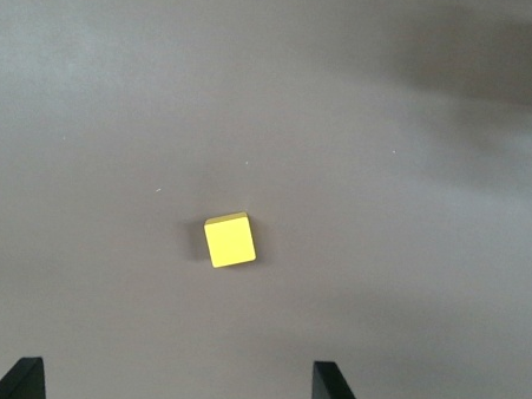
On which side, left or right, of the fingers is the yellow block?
I'd say right.
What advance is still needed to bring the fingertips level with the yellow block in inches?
Around 13.7 in forward.
